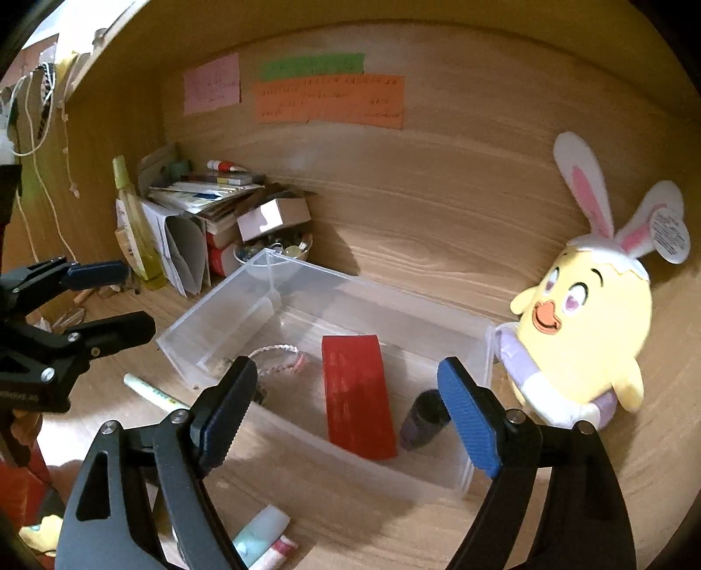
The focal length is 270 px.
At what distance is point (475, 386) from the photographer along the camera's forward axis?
0.09m

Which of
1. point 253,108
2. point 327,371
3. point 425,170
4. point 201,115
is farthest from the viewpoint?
point 201,115

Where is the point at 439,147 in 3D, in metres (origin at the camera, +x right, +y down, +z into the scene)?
(0.102, -0.155, 0.252)

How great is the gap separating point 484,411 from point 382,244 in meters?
0.30

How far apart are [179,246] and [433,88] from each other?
35.6cm

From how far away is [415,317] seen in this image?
0.853 feet

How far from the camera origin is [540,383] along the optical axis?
16.5cm

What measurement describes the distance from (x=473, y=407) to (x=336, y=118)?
32.1 cm

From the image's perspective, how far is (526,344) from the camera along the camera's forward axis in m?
0.20

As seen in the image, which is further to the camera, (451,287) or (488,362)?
(451,287)

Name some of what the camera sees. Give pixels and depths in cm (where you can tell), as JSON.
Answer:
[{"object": "red packet", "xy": [357, 395], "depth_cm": 22.5}, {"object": "clear plastic bin", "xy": [210, 320]}, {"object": "small dark bottle", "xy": [425, 419], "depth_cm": 13.9}, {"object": "white-green tube", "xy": [149, 390], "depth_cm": 21.7}, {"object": "yellow bunny-eared plush", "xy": [583, 329]}, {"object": "pink-white braided bracelet", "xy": [276, 358]}]

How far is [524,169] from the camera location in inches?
8.64

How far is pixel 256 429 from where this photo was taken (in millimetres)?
215

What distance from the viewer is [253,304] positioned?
0.30 meters

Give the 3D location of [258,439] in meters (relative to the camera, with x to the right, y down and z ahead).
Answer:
(-0.078, 0.133, 0.208)

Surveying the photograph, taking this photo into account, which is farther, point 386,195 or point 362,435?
point 386,195

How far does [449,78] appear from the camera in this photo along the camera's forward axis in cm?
19.9

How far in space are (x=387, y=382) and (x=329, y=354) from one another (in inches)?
2.59
